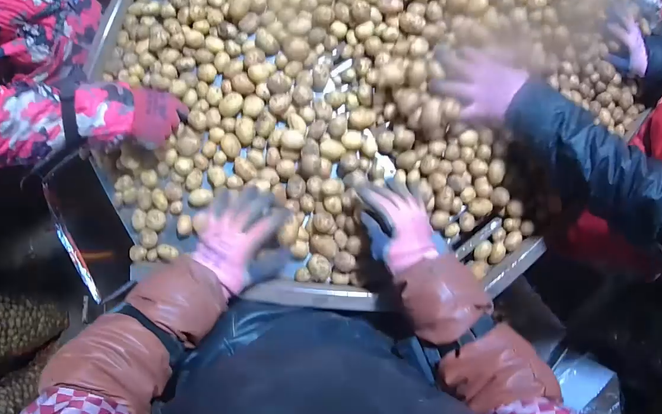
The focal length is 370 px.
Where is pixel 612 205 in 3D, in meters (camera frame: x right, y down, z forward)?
(0.404, 0.009, 0.407)

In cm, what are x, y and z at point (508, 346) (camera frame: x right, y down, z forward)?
(21.3, 17.0, 37.7)

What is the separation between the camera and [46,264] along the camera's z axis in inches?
50.78

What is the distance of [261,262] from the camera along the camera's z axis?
53.2 cm

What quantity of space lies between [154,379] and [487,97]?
60.0cm

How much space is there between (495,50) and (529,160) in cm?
20.0

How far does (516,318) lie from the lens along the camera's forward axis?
0.973 metres

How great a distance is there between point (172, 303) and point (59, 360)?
0.165m

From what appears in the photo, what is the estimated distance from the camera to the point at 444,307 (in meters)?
0.415

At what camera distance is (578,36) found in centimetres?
51.0

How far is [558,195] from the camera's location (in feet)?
1.754

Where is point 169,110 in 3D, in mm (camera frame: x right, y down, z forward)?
(-242, -143, 497)

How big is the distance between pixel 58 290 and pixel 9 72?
1.360 metres

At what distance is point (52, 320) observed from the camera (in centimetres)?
114.8

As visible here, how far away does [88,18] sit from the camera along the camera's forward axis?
529 millimetres

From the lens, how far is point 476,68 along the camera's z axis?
1.710 feet

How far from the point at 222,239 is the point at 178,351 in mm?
167

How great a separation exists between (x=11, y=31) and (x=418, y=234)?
0.671m
